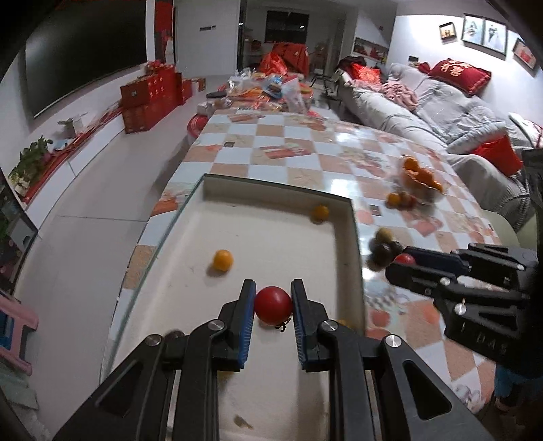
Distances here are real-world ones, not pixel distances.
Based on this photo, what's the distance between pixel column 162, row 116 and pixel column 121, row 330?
Roughly 2.495 m.

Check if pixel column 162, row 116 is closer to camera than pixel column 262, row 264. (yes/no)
No

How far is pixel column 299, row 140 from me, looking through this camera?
Looks like 0.439 m.

